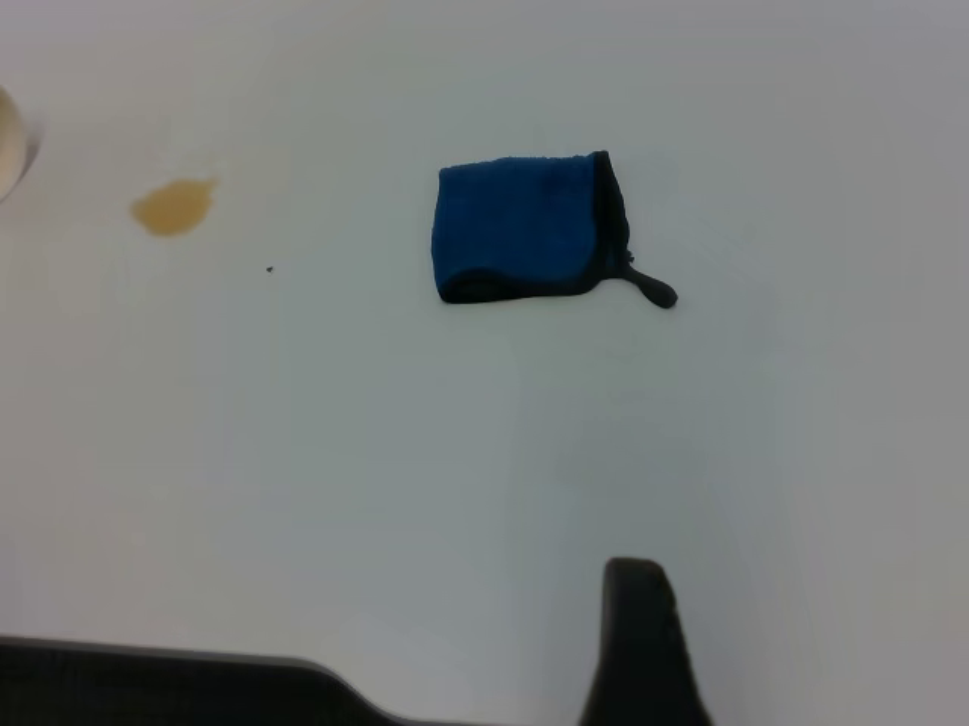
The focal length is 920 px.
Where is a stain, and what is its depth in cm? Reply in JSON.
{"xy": [173, 207], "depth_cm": 63.4}
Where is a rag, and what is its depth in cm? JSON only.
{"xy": [523, 230], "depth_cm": 59.1}
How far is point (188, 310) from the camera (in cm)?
58.8
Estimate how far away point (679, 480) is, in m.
0.512
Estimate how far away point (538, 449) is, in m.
0.525
